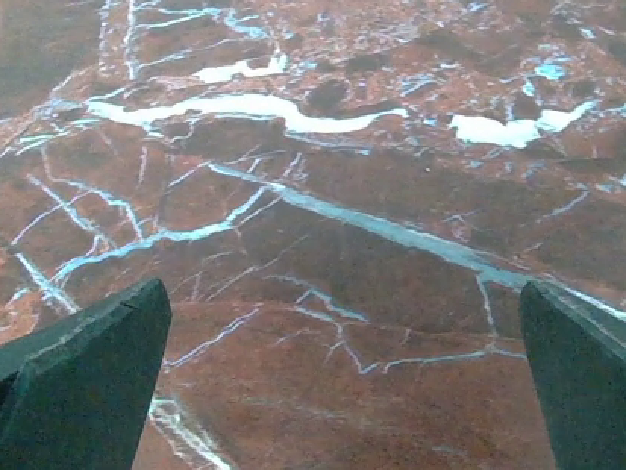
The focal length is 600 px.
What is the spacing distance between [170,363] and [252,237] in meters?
0.050

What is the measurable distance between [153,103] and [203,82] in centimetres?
2.1

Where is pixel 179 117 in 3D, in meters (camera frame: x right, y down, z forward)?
(-0.052, -0.046, 0.235)

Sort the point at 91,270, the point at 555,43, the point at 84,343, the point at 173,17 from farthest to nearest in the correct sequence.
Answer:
the point at 173,17, the point at 555,43, the point at 91,270, the point at 84,343

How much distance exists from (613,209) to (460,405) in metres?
0.089

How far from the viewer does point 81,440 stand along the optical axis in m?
0.107

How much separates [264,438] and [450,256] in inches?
3.35

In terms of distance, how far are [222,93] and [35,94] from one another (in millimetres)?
76

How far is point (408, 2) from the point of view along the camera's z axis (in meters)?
0.248

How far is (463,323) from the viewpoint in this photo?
19.4 cm

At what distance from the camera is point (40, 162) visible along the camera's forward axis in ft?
0.760

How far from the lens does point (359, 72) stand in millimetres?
236

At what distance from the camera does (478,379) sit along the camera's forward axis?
18.6 centimetres

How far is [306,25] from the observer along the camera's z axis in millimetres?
248

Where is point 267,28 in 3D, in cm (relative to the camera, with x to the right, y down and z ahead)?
(-1.9, -8.7, 24.8)

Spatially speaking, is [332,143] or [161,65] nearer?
[332,143]

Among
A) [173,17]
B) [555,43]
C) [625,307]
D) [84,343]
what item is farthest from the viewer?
[173,17]

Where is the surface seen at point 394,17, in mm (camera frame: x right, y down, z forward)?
(34, -91, 246)

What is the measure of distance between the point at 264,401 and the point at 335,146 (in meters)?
0.095

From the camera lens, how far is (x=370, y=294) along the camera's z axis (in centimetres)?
20.0

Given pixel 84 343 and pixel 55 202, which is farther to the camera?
pixel 55 202

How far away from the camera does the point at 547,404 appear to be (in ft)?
0.428

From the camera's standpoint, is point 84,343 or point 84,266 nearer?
point 84,343
